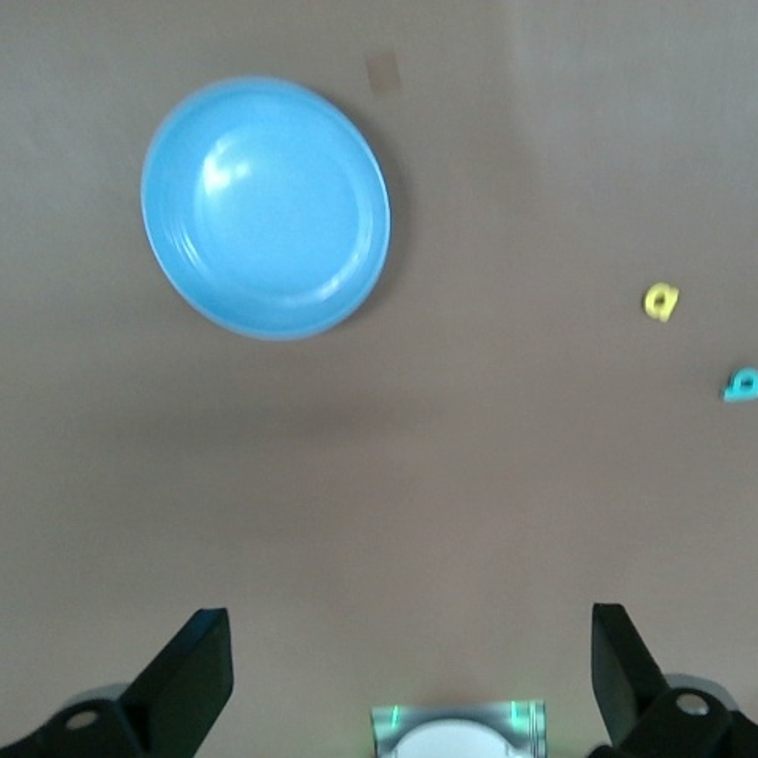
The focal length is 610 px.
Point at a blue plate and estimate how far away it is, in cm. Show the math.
Location: (264, 198)
Endpoints: (234, 81), (298, 336)
Span in the image = √((298 − 234)² + (336 − 81)²) = 263 px
True span ≈ 20.0 cm
Distance from the camera = focal length × true span / span in the image = 610 × 20.0 / 263 = 46.4 cm
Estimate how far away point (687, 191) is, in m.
0.494
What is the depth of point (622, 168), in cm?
48.9
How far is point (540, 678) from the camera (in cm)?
66.4
